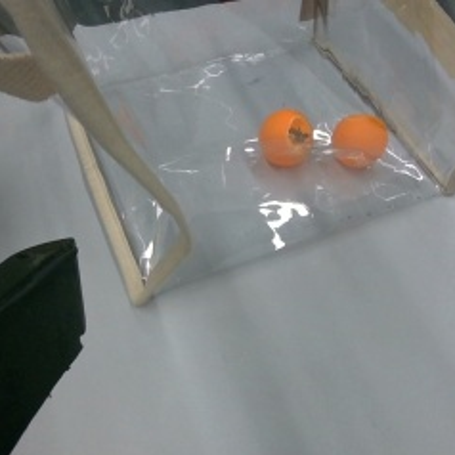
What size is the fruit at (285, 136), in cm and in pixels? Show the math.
Actual size ~ 4.2 cm
Opposite edges: (285, 109), (285, 167)
Size in pixels = 167 - 109 = 58 px
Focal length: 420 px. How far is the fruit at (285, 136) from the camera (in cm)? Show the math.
Distance from the camera = focal length * actual size / size in pixels = 420 * 4.2 / 58 = 30.4 cm
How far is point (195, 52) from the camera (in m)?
0.382
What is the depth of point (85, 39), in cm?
38.1
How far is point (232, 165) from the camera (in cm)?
31.7
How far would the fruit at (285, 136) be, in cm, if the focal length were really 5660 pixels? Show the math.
Distance from the camera = focal length * actual size / size in pixels = 5660 * 4.2 / 58 = 409.9 cm
